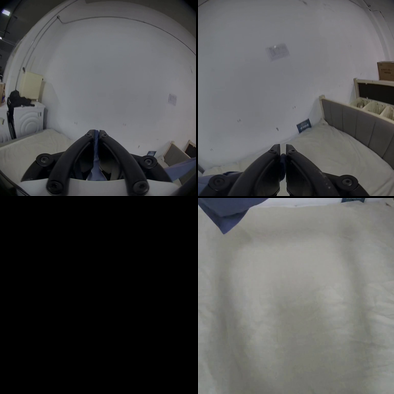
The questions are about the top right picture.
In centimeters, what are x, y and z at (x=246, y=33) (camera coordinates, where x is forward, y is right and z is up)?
(69.1, -49.9, 72.0)

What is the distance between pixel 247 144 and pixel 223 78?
0.799m

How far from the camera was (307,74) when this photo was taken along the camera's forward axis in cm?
99.4

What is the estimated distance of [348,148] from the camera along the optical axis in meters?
0.562

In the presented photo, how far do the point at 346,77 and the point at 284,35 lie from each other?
1043mm

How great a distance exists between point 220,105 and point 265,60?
660 mm

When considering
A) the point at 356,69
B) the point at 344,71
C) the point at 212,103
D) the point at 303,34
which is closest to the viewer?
the point at 212,103

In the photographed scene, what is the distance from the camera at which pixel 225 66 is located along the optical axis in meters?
0.668

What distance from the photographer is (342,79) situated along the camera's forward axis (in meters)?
1.205

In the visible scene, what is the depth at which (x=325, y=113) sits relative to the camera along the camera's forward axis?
38.75 inches

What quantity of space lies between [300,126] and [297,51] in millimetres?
871

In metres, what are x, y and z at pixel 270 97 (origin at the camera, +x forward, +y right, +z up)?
(0.878, -0.262, 0.009)

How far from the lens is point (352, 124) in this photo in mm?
607

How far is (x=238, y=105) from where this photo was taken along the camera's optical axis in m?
0.765

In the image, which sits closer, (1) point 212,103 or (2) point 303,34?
(1) point 212,103

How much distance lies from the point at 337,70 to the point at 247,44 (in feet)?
3.823

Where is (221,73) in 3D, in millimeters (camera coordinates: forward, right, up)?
(660, -732, 271)

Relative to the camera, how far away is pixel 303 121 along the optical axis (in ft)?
3.458

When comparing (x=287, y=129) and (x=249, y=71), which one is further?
(x=287, y=129)

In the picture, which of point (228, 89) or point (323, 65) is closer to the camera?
point (228, 89)

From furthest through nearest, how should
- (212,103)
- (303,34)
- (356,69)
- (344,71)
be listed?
(356,69) > (344,71) > (303,34) > (212,103)

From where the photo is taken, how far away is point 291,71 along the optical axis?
92.7 centimetres

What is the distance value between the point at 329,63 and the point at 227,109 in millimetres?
1341
